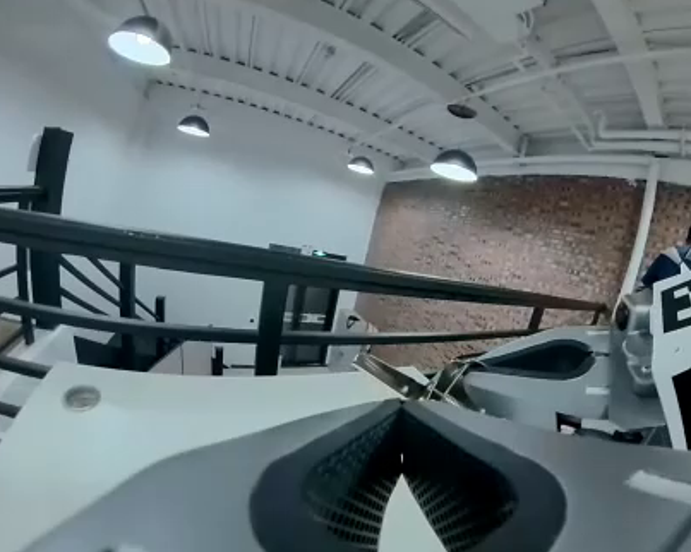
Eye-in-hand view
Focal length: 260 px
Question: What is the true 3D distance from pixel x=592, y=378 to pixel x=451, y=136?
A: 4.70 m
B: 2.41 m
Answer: A

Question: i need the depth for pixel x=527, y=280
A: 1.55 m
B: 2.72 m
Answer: B

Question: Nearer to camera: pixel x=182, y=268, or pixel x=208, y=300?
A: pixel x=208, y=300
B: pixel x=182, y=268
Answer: B

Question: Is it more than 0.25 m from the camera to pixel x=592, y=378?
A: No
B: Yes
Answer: A

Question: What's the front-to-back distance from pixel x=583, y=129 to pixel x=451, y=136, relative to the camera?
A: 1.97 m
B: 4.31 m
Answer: A

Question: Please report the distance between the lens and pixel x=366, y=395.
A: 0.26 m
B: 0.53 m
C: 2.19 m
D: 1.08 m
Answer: B

